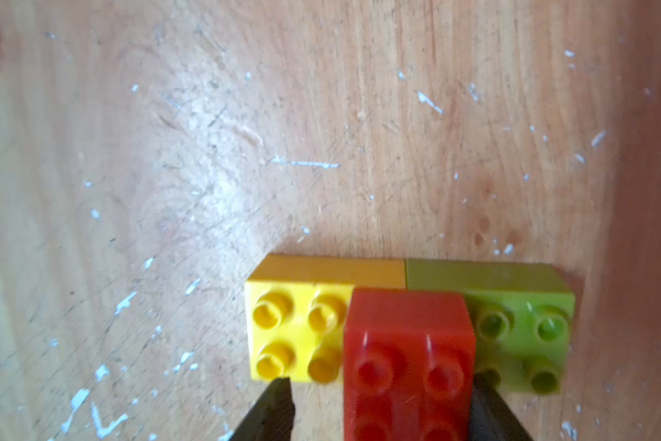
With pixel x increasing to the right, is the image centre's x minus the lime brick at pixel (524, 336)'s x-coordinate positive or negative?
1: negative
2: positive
1
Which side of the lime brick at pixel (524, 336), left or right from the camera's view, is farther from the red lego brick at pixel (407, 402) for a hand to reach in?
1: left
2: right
2
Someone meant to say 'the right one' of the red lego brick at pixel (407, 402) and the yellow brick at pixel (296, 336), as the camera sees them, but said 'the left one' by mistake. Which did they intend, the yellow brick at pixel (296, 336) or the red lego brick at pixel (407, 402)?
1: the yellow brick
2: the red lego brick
2
